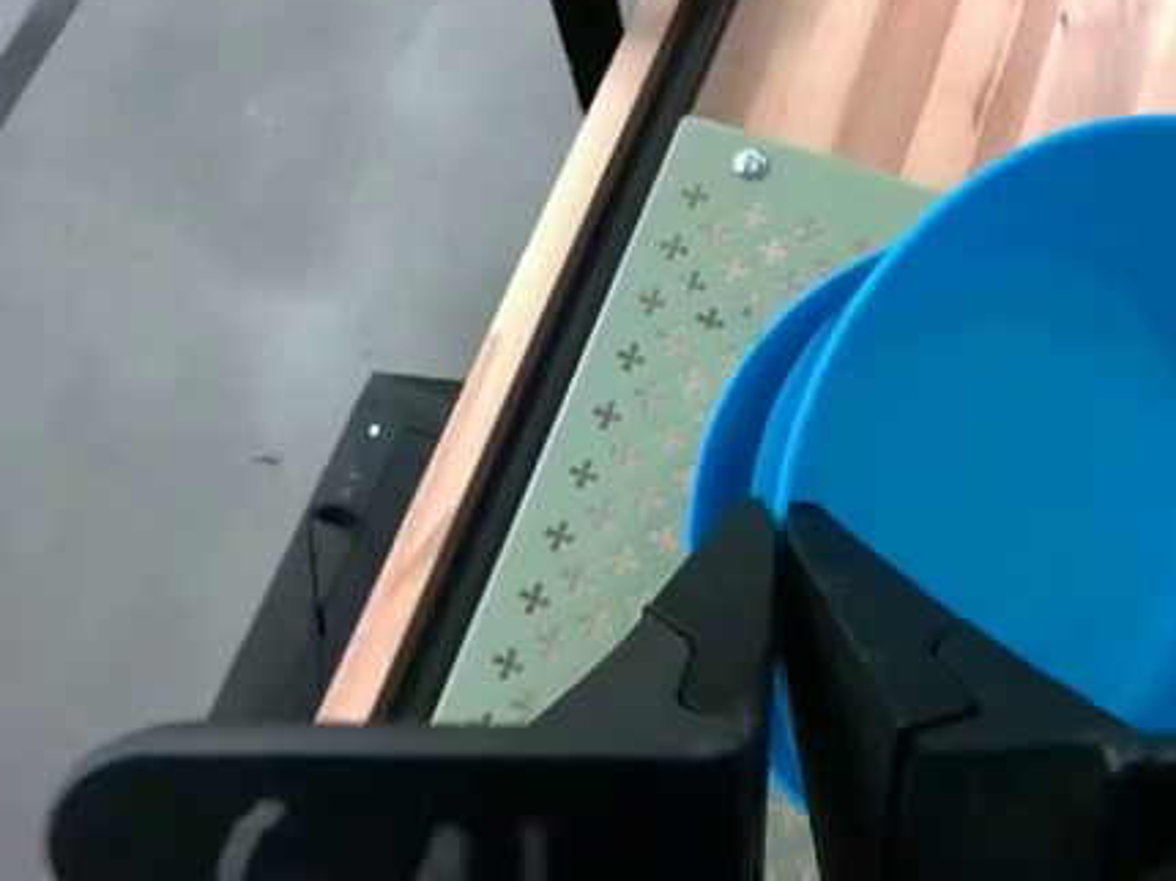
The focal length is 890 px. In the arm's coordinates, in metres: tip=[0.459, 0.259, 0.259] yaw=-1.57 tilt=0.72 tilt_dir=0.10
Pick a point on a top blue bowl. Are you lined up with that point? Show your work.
Top blue bowl: pixel (1169, 417)
Spot straight below the gripper: (790, 677)
Error right in the image ≈ 0.066 m
Error up in the image ≈ 0.030 m
Image right, in the arm's axes = (cos(yaw), sin(yaw)) = (cos(-1.57), sin(-1.57)) = (0.001, -1.000)
Image up, in the arm's axes = (-sin(yaw), cos(yaw)) = (1.000, 0.001)
Move = error right × image right + error up × image up = 0.066 × (0.001, -1.000) + 0.030 × (1.000, 0.001) = (0.030, -0.066) m
New position = tip + move = (0.459, 0.259) + (0.030, -0.066) = (0.489, 0.193) m
Length of the move = √(0.030² + (-0.066)²) = 0.072 m
Lined up (within 0.02 m)? 0.072 ≥ 0.02, so no
